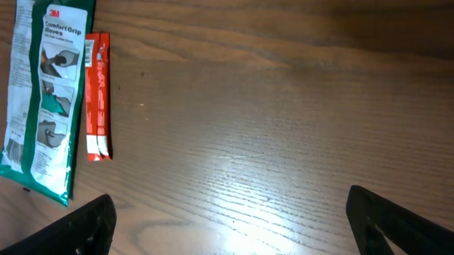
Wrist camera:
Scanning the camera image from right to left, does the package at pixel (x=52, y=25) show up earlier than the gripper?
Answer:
no
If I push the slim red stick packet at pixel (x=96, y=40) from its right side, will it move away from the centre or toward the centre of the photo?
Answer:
away from the centre
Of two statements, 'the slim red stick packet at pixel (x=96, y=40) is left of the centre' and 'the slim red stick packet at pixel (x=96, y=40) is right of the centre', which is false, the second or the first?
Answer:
the second
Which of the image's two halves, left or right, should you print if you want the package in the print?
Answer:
left
